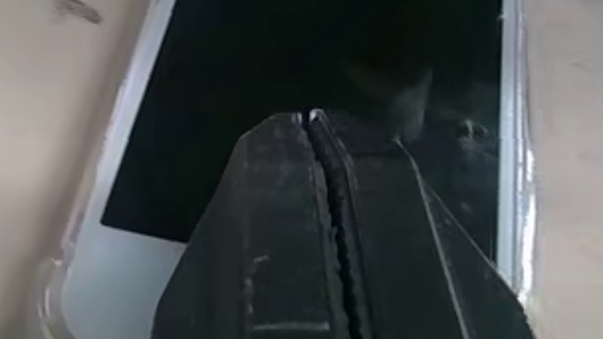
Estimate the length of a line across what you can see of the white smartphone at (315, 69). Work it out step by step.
Actual span ≈ 6.2 cm
Endpoints: (129, 69), (522, 69)
Apparent span = 522 - 129 = 393 px
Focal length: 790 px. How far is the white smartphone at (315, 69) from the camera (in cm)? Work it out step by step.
Depth = focal length · actual span / apparent span = 790 · 6.2 / 393 = 12.5 cm
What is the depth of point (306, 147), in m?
0.09
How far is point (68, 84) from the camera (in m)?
0.11
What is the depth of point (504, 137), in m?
0.12
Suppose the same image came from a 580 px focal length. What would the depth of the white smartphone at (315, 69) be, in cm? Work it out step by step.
Depth = focal length · actual span / apparent span = 580 · 6.2 / 393 = 9.2 cm
